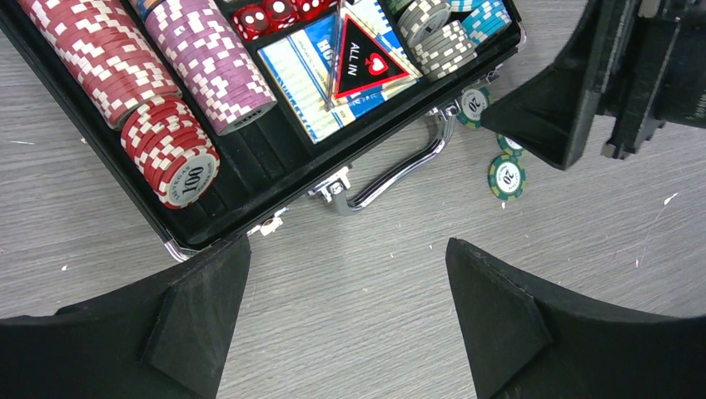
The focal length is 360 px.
<question>Quick one: lateral offset from the jaws to the green-rimmed round poker chip located at (x=506, y=170) in mm?</question>
<answer>right: 136</answer>
<question>Check the distance from my fingertips to the case handle located at (x=331, y=189). I need it in mm. Number only.</question>
<answer>79</answer>
<question>Forward distance along the approach axis, fingertips to the green-rimmed round poker chip located at (x=506, y=170) in mm? Number only.</question>
<answer>136</answer>
